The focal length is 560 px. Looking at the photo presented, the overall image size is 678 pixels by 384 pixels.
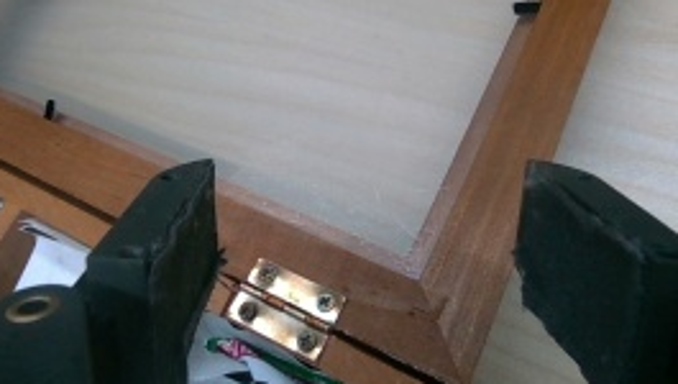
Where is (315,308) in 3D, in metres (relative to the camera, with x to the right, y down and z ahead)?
(-0.005, 0.026, 0.127)

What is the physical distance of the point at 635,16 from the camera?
18.7cm

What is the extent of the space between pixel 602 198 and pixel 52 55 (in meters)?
0.24

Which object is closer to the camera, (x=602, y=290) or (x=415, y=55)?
(x=602, y=290)

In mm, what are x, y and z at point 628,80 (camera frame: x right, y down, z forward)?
(93, -36, 181)

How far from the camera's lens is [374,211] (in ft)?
0.61

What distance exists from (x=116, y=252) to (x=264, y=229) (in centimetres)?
7.2

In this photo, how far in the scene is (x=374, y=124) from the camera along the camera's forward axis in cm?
19.5

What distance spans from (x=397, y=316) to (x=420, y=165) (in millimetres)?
74

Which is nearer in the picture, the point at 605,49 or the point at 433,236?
the point at 433,236

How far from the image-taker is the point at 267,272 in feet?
0.43

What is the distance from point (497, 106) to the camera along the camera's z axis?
0.15 m

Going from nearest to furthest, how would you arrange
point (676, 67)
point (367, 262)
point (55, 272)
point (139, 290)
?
point (139, 290)
point (367, 262)
point (55, 272)
point (676, 67)

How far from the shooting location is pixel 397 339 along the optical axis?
4.77 inches

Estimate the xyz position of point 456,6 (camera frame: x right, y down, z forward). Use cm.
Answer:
(4.4, -6.9, 20.4)

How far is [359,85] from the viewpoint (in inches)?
7.96

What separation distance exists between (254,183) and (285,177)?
11mm

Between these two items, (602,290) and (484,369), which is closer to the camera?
(602,290)

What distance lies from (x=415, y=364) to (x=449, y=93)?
0.10 m

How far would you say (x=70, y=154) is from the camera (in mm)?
160

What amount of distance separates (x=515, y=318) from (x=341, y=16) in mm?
126

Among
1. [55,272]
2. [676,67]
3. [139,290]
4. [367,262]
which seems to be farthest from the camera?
[676,67]

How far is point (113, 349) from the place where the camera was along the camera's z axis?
6.9 centimetres
